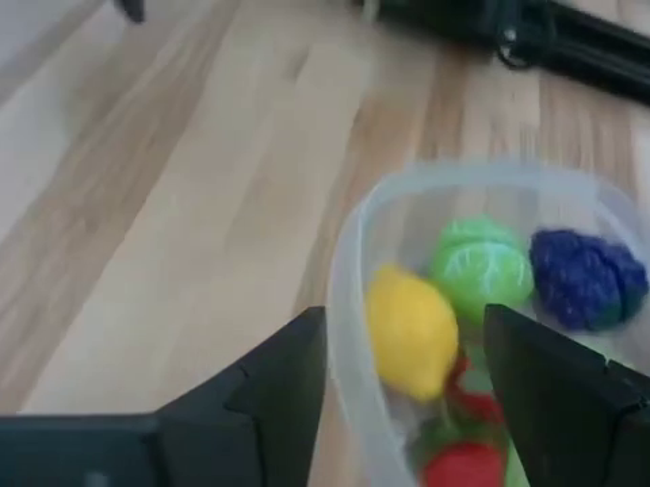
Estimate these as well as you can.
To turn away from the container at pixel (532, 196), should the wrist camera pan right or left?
Left.
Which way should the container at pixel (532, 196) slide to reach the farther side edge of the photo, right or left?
Left.
